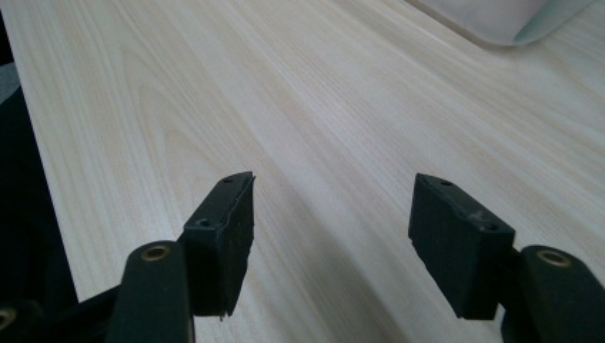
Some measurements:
### i need the depth for pixel (492, 176)
(Unit: millimeters)
136mm.

### I'm wondering how far pixel (418, 139) is from pixel (288, 272). (Unit: millimeters)
86mm.

### How far off is pixel (364, 190) from pixel (418, 237) (millimeters)?
49mm.

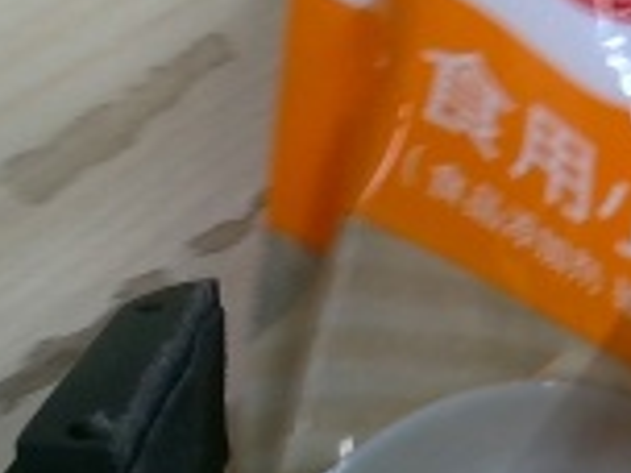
### i need the depth for pixel (43, 18)
(Unit: millimeters)
143mm.

### I'm wondering how far pixel (118, 114) is from pixel (467, 275). (Unit: millimeters)
58mm.

### How far off is pixel (47, 433) from pixel (288, 209) (millimeters)?
62mm.

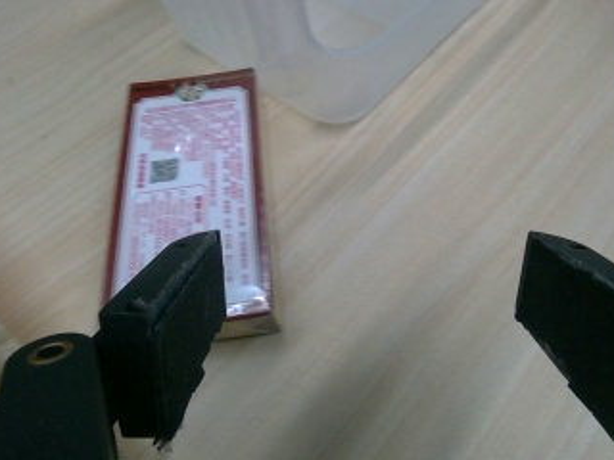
### i need the depth for the box at (190, 196)
(Unit: millimeters)
167mm.

### I'm wondering how far the box at (190, 196) is from pixel (332, 361). (Unit: millimeters)
84mm.

### How far off is pixel (520, 60) from pixel (440, 43) (millimeters)?
45mm.

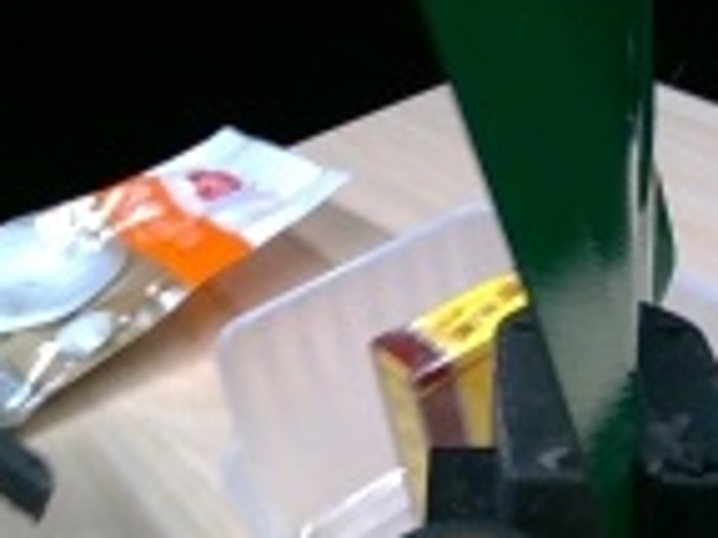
### i need the depth for pixel (364, 173)
(Unit: millimeters)
661mm.

### I'm wondering how far pixel (364, 173) is from pixel (208, 349). (Unit: millimeters)
176mm.

### How far off is pixel (379, 143) from pixel (389, 173) (millimeters)?
46mm.

